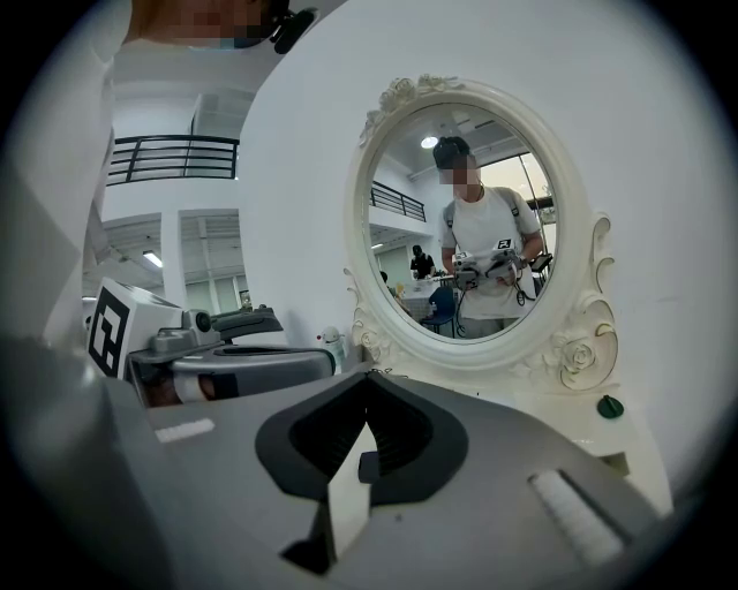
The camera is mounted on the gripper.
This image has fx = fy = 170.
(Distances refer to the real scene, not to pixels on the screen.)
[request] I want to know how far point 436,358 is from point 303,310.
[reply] 0.665 m
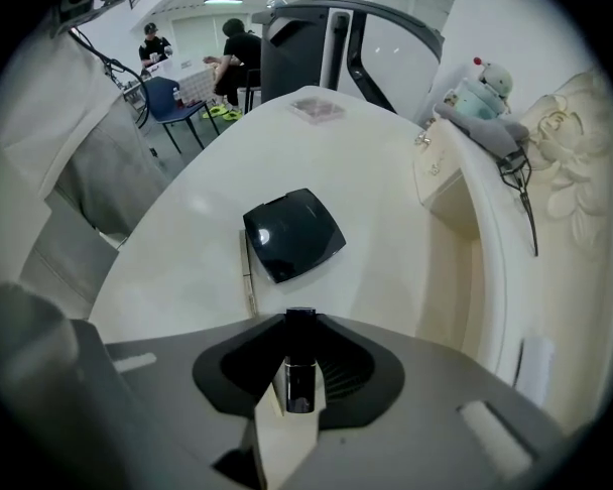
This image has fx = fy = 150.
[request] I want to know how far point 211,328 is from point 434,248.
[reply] 0.260 m
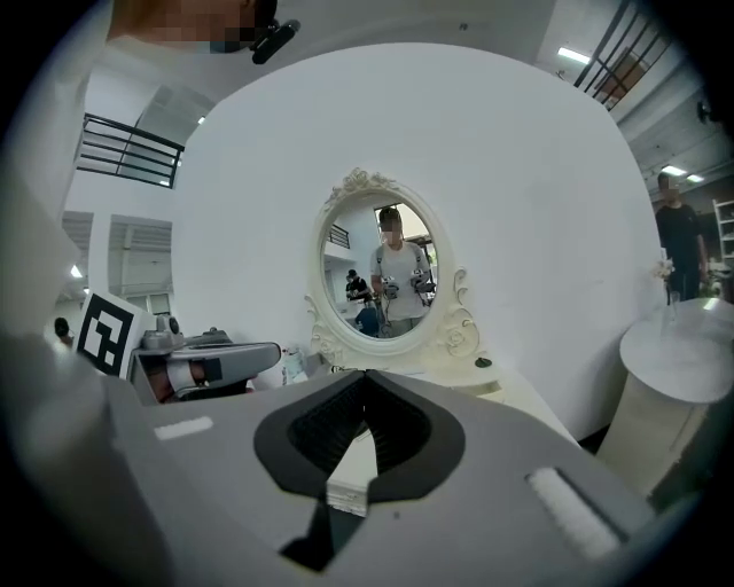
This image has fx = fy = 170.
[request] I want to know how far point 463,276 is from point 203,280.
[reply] 1.665 m
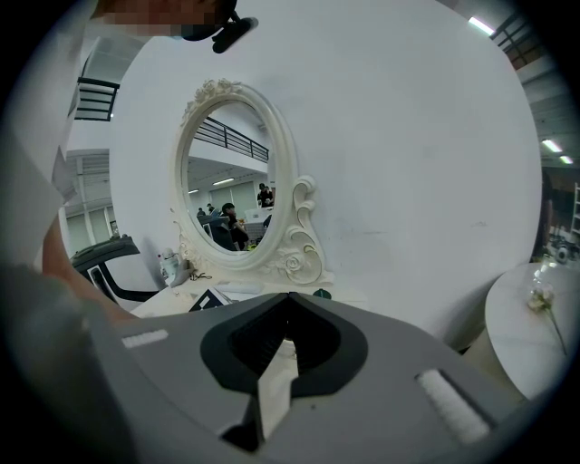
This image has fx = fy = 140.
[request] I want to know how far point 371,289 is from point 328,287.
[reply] 0.155 m
